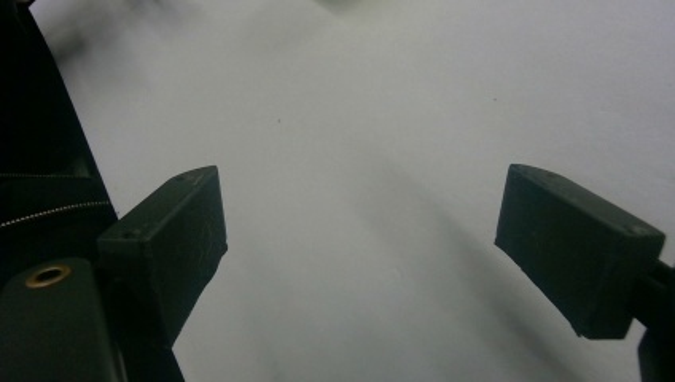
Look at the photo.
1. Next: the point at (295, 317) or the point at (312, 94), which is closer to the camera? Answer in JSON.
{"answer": "point at (295, 317)"}
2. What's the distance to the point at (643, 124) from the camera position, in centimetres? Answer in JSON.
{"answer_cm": 12.8}
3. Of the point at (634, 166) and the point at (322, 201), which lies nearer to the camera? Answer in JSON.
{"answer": "point at (634, 166)"}
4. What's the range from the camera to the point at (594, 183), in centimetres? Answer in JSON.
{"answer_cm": 12.6}
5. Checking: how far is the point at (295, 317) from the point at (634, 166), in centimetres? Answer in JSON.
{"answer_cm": 14.1}
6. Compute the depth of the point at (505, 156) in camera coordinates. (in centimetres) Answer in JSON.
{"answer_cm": 14.2}
